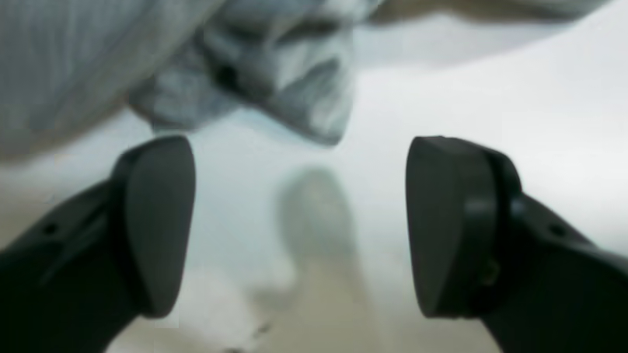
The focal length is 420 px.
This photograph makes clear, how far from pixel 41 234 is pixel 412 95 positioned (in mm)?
140

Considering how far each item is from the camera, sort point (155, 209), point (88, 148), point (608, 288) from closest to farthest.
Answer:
point (608, 288) < point (155, 209) < point (88, 148)

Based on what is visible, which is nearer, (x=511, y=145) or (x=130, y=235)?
(x=130, y=235)

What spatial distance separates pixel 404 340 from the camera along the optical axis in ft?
0.475

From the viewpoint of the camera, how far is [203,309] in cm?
14.4

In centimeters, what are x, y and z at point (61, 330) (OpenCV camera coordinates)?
(-4.2, 2.6, 6.9)

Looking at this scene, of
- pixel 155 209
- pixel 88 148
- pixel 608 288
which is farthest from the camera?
pixel 88 148

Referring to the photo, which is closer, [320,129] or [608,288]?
[608,288]

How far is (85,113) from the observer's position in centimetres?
15.4

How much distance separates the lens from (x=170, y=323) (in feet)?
0.466

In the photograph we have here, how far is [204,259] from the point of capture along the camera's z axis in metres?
0.149

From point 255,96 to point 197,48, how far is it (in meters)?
0.028

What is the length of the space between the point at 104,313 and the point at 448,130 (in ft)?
0.449

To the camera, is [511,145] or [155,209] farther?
[511,145]

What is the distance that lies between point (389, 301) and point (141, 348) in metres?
0.086

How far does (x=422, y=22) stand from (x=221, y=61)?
8.6cm

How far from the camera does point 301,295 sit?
14.7 centimetres

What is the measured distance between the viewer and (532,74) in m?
0.177

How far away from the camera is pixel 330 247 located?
15.3 centimetres

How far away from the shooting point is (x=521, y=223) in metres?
0.075

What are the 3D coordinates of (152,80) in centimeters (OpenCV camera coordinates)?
(-6.0, -3.6, 15.8)

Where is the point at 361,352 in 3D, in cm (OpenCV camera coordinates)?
(1.6, 6.0, 14.3)

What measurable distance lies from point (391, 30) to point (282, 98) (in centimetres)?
5.7
